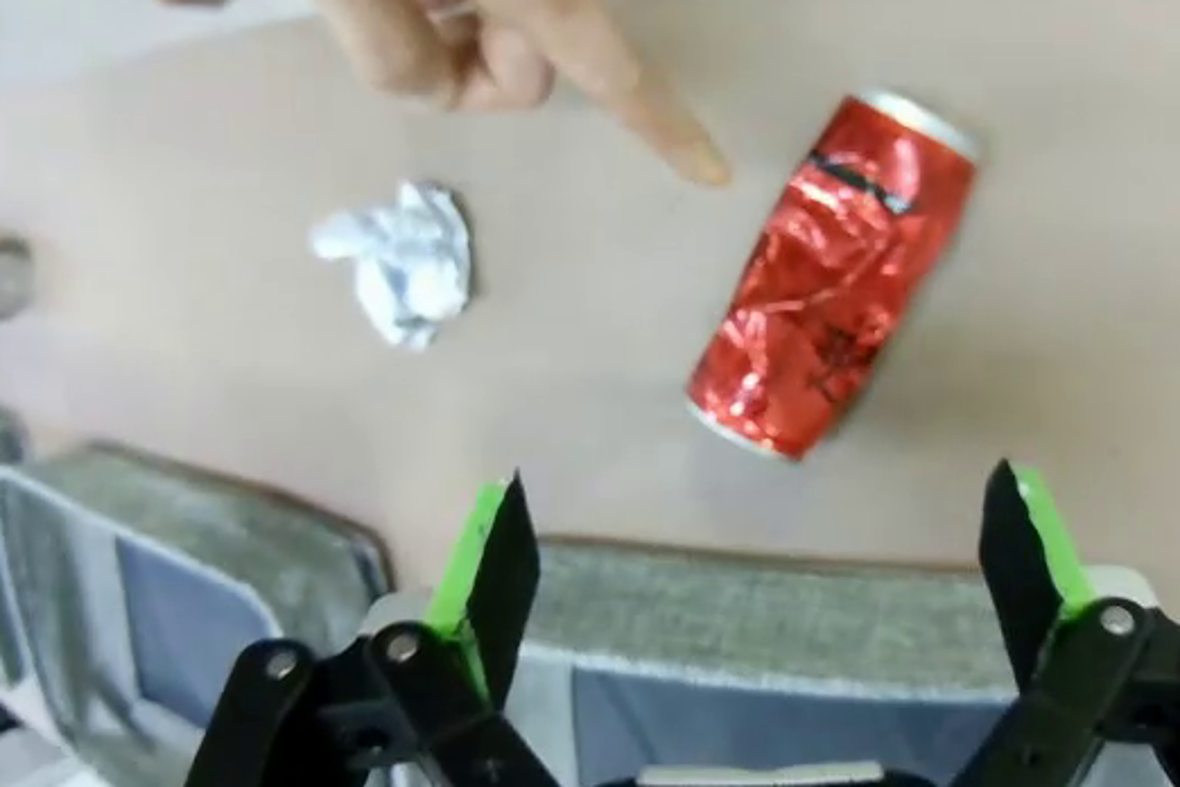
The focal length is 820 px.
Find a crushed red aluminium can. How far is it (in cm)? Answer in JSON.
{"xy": [862, 222], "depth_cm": 26.4}
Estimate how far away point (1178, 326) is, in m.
0.270
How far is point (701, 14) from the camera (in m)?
0.313
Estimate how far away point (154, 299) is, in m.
0.401
